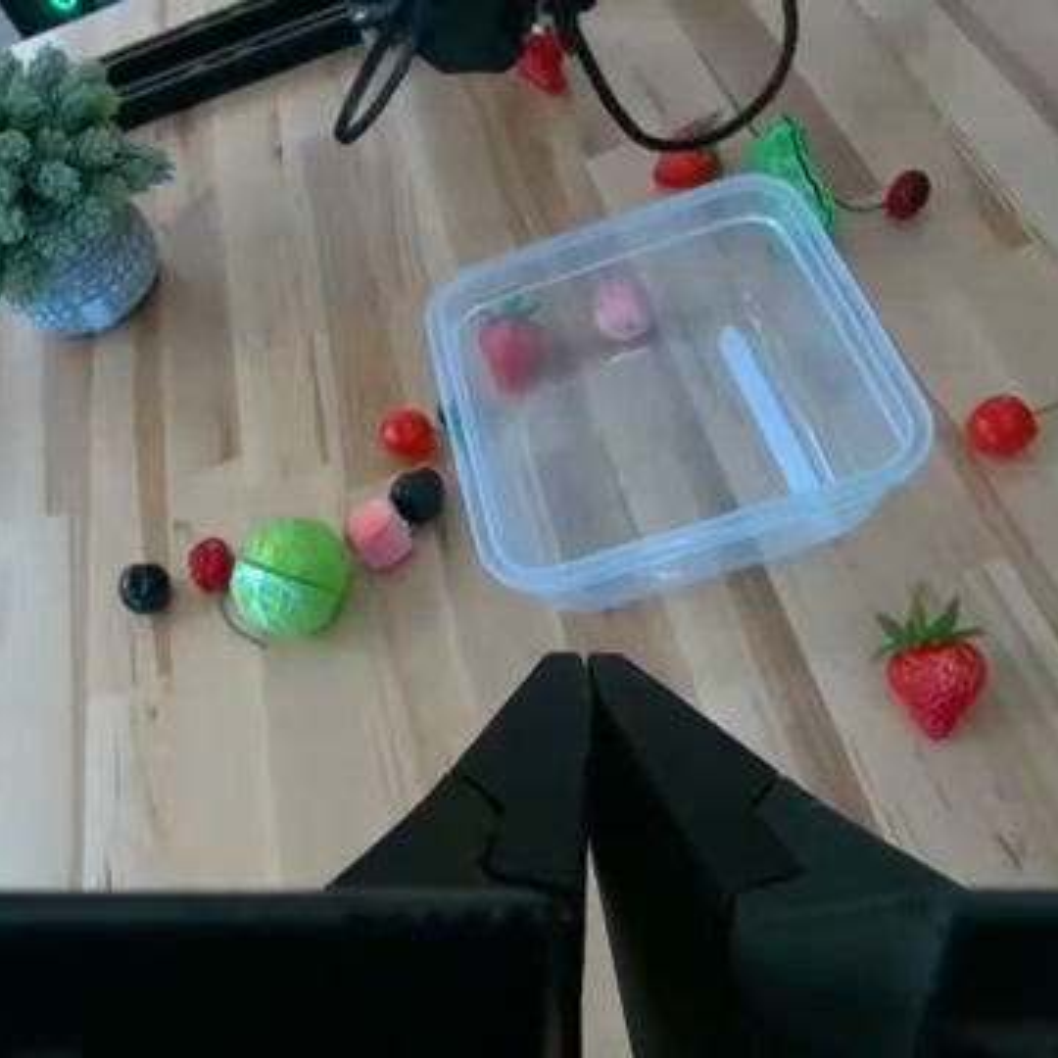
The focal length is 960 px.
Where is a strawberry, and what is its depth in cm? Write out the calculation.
Position in the image: (933, 662)
Opposite edges: (909, 619), (969, 709)
Size in pixels = √((969 − 909)² + (709 − 619)²) = 108 px
Real size ≈ 3.9 cm
Distance = focal length × real size ÷ size in pixels = 960 × 3.9 ÷ 108 = 34.7 cm
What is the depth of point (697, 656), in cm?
37.5
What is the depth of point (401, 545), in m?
0.426
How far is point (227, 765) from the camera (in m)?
0.403
